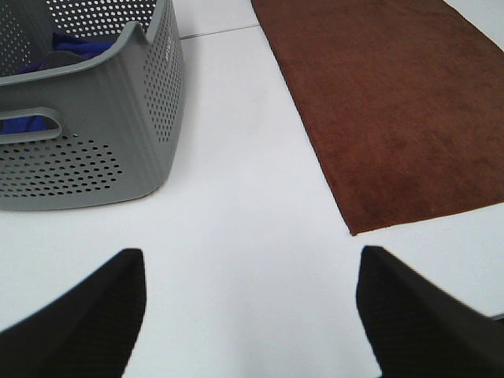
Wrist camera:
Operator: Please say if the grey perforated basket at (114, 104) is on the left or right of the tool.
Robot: Left.
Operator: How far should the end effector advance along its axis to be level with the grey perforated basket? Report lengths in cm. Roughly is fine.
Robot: 25 cm.
